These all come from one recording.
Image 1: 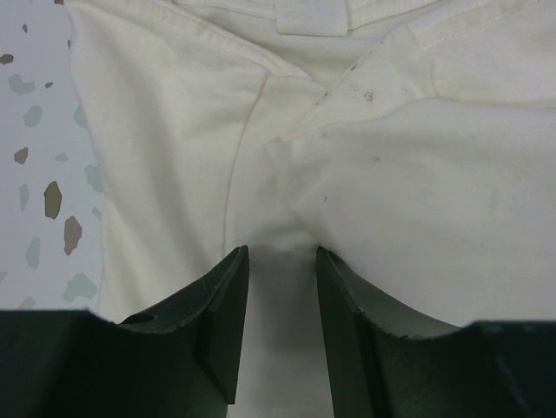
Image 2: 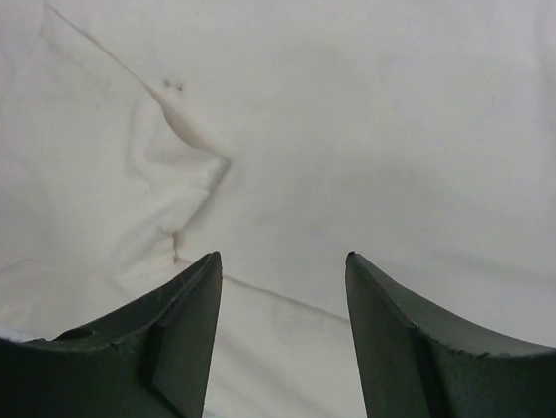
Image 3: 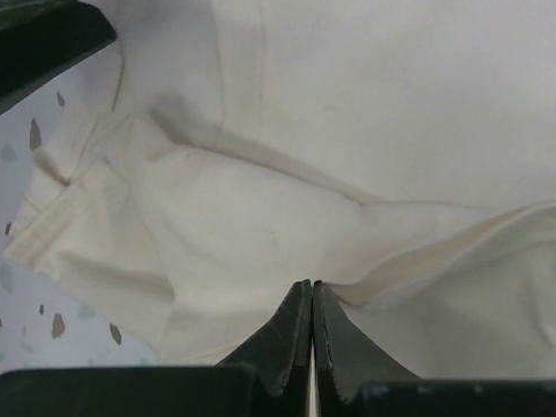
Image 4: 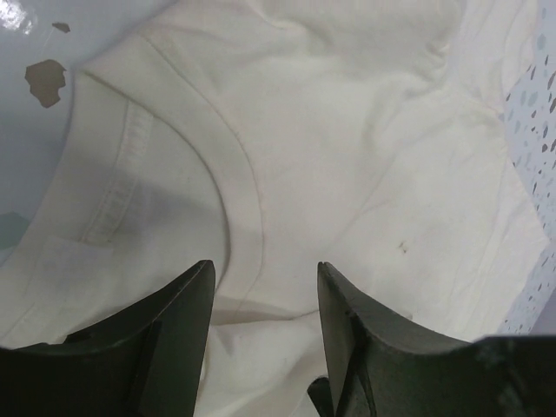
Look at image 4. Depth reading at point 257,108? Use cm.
17.3 centimetres

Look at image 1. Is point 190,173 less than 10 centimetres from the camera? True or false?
False

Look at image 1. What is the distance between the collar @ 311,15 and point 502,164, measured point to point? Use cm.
10.4 centimetres

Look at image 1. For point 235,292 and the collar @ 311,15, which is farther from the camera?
The collar @ 311,15

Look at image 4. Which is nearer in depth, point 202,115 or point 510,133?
Point 202,115

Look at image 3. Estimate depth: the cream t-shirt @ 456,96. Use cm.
15.3 centimetres

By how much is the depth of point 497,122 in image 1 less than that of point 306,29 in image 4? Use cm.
3.4 centimetres

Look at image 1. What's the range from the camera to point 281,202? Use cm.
14.7 centimetres

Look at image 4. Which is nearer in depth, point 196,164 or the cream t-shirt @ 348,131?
Point 196,164

